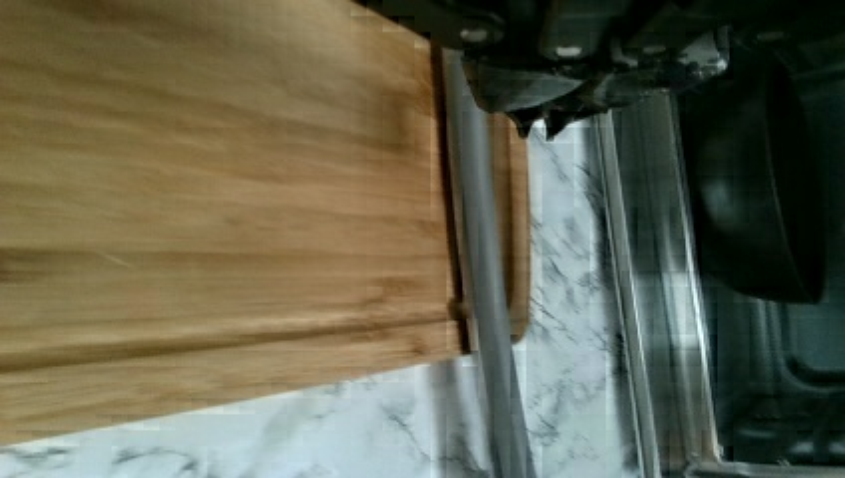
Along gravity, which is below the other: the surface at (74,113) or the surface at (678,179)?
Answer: surface at (74,113)
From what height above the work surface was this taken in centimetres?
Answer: 17.1
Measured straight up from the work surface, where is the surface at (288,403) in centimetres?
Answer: 0.0
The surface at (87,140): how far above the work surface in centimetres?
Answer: 1.7
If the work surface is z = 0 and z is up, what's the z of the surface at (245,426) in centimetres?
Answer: 0.0
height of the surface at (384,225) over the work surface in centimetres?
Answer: 1.8
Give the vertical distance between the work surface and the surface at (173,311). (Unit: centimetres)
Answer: 1.8
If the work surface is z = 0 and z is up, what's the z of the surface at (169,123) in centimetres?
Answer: 1.7
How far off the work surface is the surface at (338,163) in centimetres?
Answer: 1.8
